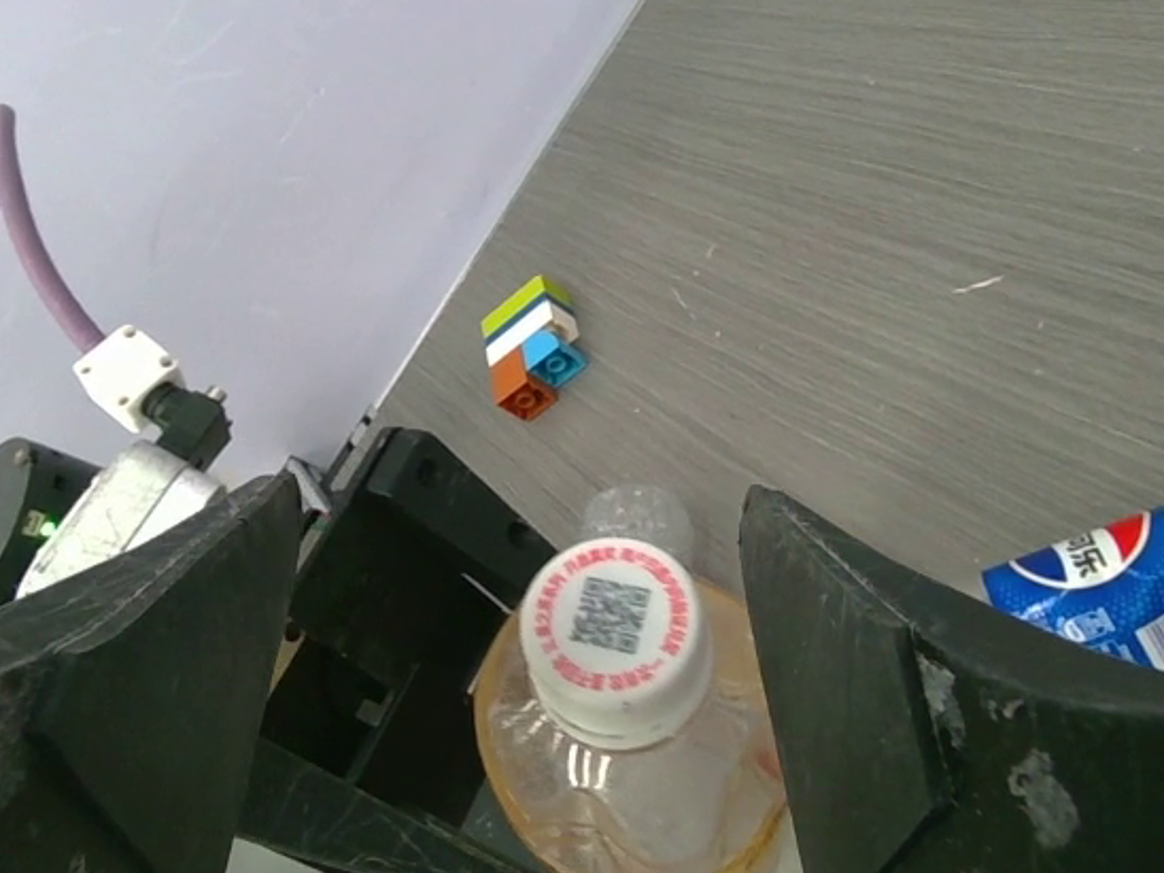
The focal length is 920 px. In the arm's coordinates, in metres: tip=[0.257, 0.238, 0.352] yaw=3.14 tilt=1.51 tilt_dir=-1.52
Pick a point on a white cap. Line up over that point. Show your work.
White cap: pixel (608, 619)
Where the gripper would land: (1096, 809)
Gap right in the image ≈ 0.007 m, ignoring height (the point only appears left of the landing spot because of the viewpoint)
Gap up in the image ≈ -0.018 m, ignoring height (the point only appears above the landing spot because of the viewpoint)
Image right, in the arm's axes = (cos(yaw), sin(yaw)) = (cos(3.14), sin(3.14)) = (-1.000, 0.002)
Image up, in the arm's axes = (-sin(yaw), cos(yaw)) = (-0.002, -1.000)
Move = gap right · image right + gap up · image up = 0.007 · (-1.000, 0.002) + (-0.018) · (-0.002, -1.000) = (-0.007, 0.018) m
Goal = tip + move = (0.257, 0.238) + (-0.007, 0.018) = (0.250, 0.256) m
Length of the move = √((-0.007)² + 0.018²) = 0.019 m
Lined up already (within 0.02 m)? 0.019 < 0.02, so yes
